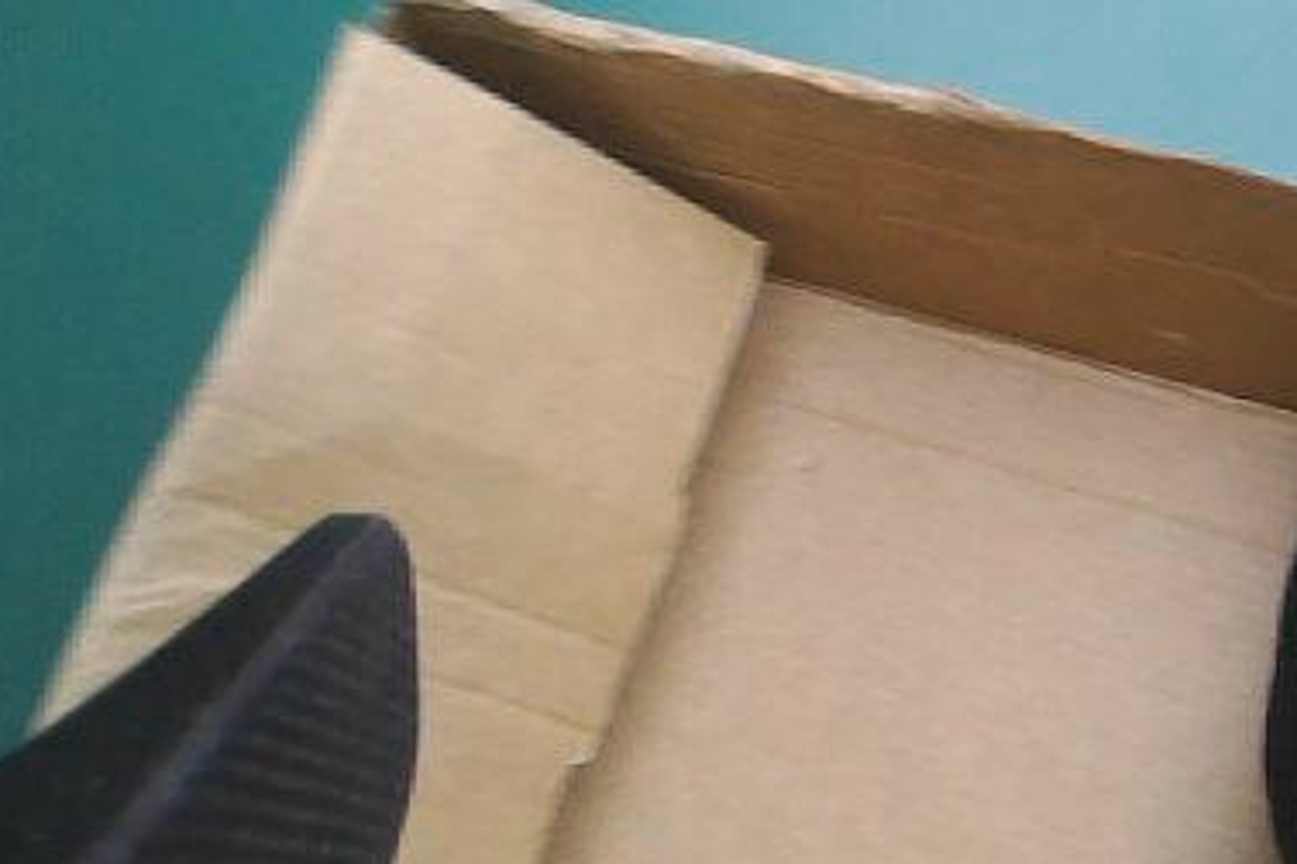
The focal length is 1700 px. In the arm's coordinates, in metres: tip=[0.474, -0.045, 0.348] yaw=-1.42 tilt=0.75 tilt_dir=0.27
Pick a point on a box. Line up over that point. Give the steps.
Box: at (854, 449)
Where the gripper would land: (954, 801)
Offset right in the image ~ -0.022 m
Offset up in the image ~ 0.075 m
Image right, in the arm's axes = (cos(yaw), sin(yaw)) = (cos(-1.42), sin(-1.42)) = (0.150, -0.989)
Image up, in the arm's axes = (-sin(yaw), cos(yaw)) = (0.989, 0.150)
Move = offset right * image right + offset up * image up = -0.022 * (0.150, -0.989) + 0.075 * (0.989, 0.150) = (0.071, 0.033) m
New position = tip + move = (0.474, -0.045) + (0.071, 0.033) = (0.545, -0.012) m
Length of the move = sqrt(0.071**2 + 0.033**2) = 0.078 m
Lined up before the move (within 0.02 m)? 0.078 >= 0.02, so no
